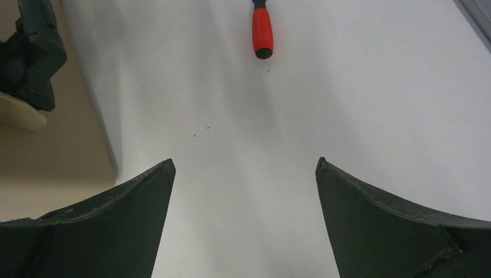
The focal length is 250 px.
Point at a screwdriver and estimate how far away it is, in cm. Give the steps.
Position in the image: (262, 32)
Opposite edges: (252, 29), (272, 29)
Apparent size = 272 − 252 = 20 px
Physical size ≈ 2.2 cm
Depth = focal length × physical size / apparent size = 250 × 2.2 / 20 = 27.5 cm
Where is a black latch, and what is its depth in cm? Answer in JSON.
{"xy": [28, 54], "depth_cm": 15.2}
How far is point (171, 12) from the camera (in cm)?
31.9
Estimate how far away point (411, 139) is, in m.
0.23
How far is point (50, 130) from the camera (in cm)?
20.7
